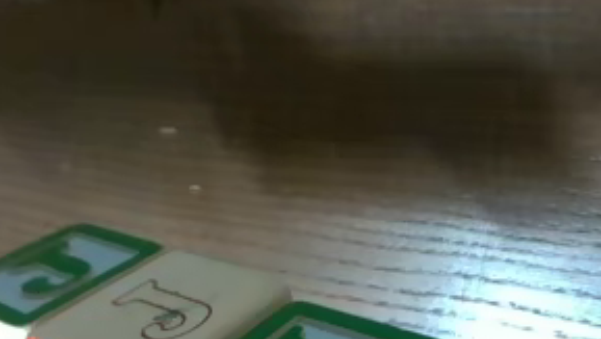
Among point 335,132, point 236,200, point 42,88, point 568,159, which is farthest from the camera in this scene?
point 42,88

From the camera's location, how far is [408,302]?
16.8 cm

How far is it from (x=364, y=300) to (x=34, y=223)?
0.120 m

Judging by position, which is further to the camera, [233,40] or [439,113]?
[233,40]

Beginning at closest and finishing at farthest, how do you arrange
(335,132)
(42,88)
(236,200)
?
1. (335,132)
2. (236,200)
3. (42,88)

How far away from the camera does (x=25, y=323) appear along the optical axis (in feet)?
0.393

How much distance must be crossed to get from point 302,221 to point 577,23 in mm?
85

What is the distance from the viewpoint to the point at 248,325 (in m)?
0.110

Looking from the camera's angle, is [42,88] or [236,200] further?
[42,88]

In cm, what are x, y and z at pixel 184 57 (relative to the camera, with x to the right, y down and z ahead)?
(-3.0, -3.0, 19.3)

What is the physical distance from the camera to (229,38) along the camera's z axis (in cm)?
18.5

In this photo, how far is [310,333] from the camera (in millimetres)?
106

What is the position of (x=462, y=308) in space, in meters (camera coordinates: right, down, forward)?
(0.040, 0.034, 0.161)

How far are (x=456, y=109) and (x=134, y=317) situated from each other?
0.083 metres

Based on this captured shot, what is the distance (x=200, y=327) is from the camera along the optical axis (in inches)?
4.34

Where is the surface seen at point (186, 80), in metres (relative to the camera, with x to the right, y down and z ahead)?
(-0.030, -0.024, 0.194)

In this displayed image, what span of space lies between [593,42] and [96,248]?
109mm

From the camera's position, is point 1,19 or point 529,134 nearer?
point 529,134

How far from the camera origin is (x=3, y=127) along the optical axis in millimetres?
238

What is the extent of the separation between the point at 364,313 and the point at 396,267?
1.6 cm

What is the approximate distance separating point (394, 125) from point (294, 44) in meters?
0.033

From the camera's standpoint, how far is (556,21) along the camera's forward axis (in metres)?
0.139

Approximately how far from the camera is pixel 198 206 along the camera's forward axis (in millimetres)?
200
